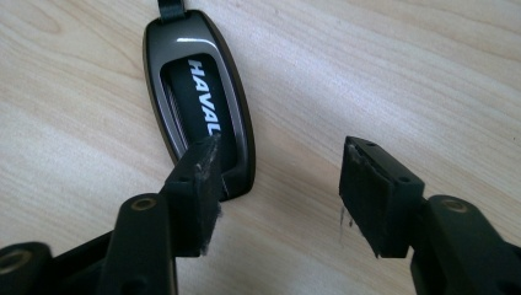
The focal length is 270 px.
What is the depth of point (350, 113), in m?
0.14
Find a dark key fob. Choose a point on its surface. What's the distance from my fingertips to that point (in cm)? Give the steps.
Where the fingertips would meet: pixel (281, 163), depth ≈ 11.2 cm
Dark key fob: pixel (198, 98), depth ≈ 12.1 cm
Forward = object depth - fingertip depth = 12.1 - 11.2 = 0.9 cm
Right of the fingertips ≈ -3.7 cm
Down from the fingertips ≈ -2.8 cm
Distance = √(forward² + right² + down²) = √(0.9² + (-3.7)² + (-2.8)²) = 4.7 cm
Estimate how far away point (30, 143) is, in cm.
12.9
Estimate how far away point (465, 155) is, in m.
0.14
